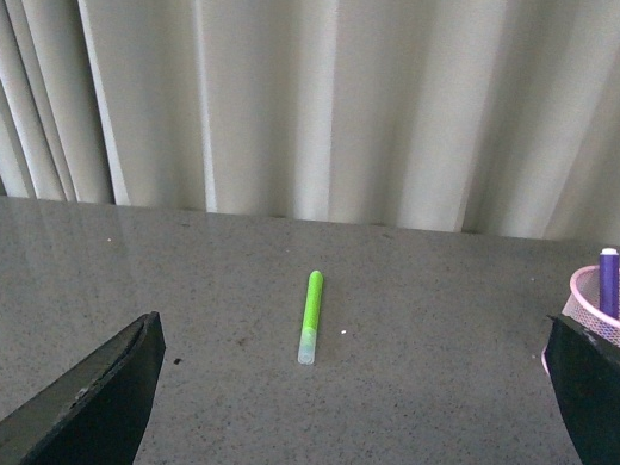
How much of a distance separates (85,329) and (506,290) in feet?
1.536

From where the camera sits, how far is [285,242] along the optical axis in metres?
0.633

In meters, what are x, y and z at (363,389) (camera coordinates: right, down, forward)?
(0.047, 0.140, 0.424)

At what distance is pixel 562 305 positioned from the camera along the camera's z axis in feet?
1.793

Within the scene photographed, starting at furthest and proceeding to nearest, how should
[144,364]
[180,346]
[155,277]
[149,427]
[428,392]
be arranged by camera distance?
1. [155,277]
2. [180,346]
3. [428,392]
4. [149,427]
5. [144,364]

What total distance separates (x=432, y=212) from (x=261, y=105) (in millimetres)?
276

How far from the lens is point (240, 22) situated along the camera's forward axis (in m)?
0.549

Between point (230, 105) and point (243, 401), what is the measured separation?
363mm

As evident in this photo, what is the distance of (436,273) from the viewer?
58.7cm

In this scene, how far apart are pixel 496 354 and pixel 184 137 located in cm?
47.9

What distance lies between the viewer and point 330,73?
56.0 centimetres

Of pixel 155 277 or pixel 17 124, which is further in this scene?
pixel 17 124

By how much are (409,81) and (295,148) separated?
0.170 meters

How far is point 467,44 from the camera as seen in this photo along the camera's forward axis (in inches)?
21.19

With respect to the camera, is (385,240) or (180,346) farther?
(385,240)

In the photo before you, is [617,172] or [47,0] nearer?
[47,0]

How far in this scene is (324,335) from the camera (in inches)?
18.89

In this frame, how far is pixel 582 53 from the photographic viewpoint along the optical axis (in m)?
0.542

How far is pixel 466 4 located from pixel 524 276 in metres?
0.327

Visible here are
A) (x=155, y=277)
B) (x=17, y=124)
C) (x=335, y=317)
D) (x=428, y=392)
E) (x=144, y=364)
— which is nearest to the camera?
(x=144, y=364)

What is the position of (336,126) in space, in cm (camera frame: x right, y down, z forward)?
(3.4, -13.2, 59.6)

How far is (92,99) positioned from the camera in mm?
619

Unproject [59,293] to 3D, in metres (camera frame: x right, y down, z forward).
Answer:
(-0.275, 0.067, 0.518)
